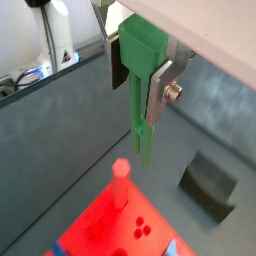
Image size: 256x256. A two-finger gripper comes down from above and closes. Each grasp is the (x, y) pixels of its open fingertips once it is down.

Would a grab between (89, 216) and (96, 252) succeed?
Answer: Yes

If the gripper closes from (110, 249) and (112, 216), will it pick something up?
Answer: No

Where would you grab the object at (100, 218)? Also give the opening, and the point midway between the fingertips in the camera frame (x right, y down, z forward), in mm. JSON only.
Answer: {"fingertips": [[81, 236], [109, 226]], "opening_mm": 56, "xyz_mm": [-57, 150, 304]}

